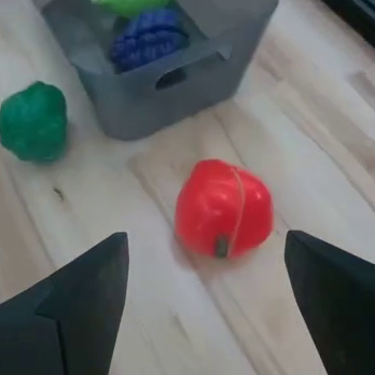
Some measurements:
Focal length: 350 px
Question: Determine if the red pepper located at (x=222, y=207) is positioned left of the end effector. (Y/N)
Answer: N.

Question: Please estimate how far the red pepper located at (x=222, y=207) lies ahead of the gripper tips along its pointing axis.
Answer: 81 millimeters.

